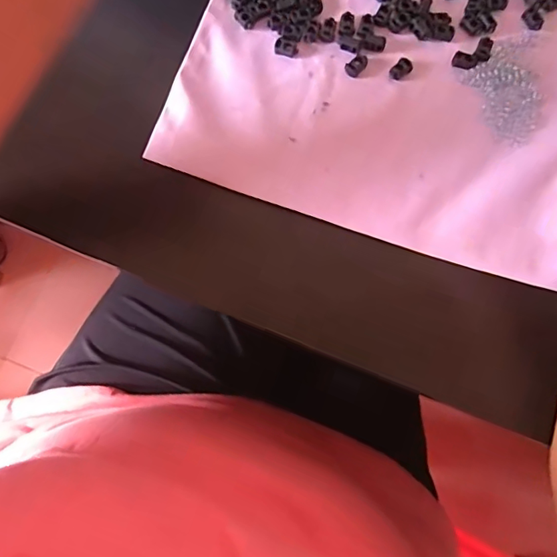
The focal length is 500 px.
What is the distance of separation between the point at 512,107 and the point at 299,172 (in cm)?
14.4

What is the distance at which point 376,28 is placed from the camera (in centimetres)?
32.3

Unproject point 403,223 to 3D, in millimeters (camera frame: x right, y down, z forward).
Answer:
(76, -34, 305)

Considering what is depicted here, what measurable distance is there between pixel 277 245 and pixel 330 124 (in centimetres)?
11.6

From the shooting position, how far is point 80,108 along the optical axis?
0.312 meters

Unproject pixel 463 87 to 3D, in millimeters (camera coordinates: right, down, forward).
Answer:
(119, -123, 320)

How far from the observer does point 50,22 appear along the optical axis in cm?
19.4

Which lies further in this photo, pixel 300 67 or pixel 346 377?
pixel 346 377

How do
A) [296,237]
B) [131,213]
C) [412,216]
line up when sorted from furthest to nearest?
[296,237]
[131,213]
[412,216]

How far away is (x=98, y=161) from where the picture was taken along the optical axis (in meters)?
0.333

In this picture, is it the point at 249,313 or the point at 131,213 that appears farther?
the point at 249,313

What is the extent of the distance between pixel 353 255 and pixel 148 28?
22.1cm

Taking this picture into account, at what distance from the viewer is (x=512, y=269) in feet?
0.986

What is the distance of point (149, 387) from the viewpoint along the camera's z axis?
0.396 metres

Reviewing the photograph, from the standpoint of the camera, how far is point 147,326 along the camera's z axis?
0.409 metres

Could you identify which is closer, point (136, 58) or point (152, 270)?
point (136, 58)

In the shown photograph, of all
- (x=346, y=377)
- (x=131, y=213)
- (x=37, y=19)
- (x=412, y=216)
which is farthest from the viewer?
(x=346, y=377)

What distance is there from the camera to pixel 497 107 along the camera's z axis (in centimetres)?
31.8

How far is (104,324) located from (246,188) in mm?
195

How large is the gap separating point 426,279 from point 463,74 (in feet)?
0.473

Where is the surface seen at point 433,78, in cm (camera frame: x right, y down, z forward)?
(10.1, -13.0, 32.0)

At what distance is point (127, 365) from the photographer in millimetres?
412

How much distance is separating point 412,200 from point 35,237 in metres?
0.949
